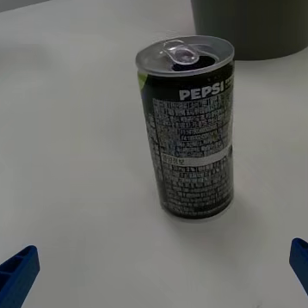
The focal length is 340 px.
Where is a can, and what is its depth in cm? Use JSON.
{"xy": [187, 127], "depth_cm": 17.6}
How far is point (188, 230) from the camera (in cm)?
21.0
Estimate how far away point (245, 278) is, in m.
0.180
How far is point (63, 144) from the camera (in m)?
0.301
